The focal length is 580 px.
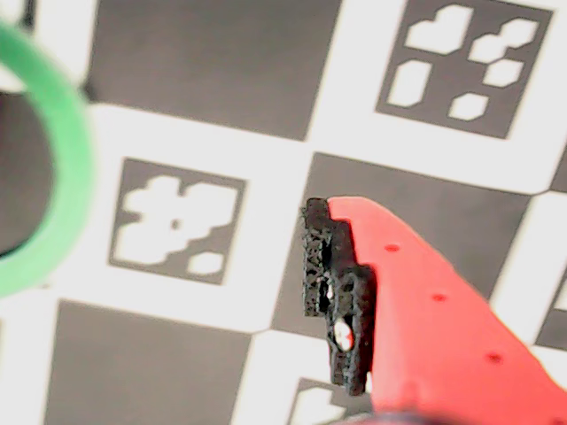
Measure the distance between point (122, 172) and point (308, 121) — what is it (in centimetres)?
6.9

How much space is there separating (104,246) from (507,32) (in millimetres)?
164

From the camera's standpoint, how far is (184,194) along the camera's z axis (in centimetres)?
21.0

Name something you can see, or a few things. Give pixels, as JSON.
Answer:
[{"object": "green circle", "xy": [66, 169]}]

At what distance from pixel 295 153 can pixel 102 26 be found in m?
0.079

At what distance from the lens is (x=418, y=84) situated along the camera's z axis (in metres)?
0.193

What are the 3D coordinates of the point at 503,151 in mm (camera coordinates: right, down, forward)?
(70, -20, 200)

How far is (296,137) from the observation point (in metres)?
0.201

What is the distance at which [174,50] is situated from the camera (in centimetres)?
19.1

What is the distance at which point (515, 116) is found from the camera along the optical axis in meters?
0.196

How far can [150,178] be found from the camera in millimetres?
208

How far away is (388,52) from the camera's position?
0.189 metres

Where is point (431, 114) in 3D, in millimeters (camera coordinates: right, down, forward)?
(43, -32, 197)

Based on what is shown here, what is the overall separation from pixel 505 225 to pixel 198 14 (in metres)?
0.131

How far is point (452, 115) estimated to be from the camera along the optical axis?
19.6 cm
